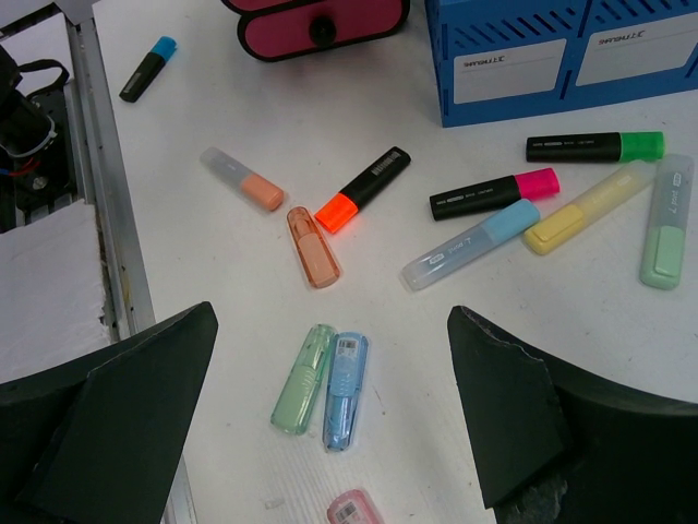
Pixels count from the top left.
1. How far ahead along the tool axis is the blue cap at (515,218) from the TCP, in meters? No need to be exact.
about 0.17 m
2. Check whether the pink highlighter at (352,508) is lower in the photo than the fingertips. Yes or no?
yes
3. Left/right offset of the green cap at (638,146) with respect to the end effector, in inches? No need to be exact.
right: 10 in
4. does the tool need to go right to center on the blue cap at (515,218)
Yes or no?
yes
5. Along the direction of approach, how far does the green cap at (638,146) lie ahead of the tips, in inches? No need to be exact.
about 9 in
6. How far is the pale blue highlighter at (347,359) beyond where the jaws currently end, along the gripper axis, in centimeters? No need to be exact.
about 7 cm
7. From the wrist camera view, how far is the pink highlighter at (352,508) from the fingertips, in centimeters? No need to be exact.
about 19 cm
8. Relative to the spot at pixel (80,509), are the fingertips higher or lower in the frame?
higher
